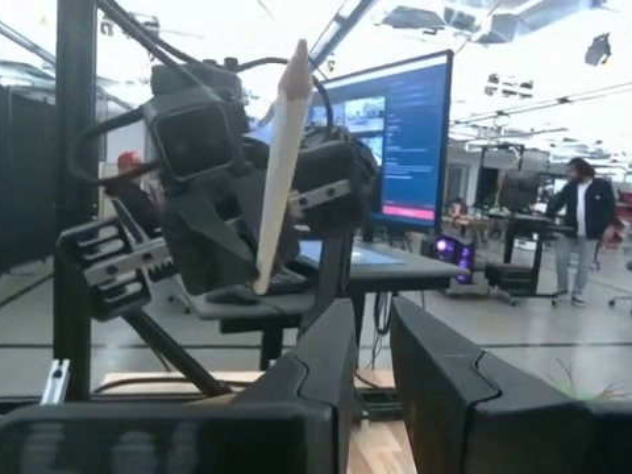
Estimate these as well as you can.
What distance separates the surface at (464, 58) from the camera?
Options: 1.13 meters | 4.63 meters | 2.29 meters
4.63 meters
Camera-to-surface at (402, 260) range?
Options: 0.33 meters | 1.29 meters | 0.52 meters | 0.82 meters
1.29 meters
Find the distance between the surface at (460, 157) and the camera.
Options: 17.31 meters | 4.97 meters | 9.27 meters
4.97 meters
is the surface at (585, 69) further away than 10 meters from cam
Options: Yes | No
No
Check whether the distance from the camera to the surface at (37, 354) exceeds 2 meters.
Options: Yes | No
Yes
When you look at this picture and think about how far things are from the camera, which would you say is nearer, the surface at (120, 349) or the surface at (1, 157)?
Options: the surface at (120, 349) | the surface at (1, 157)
the surface at (120, 349)
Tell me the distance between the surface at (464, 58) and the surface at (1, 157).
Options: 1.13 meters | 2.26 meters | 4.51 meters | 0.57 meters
4.51 meters
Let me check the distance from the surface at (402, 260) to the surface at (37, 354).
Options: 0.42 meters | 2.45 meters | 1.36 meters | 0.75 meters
2.45 meters
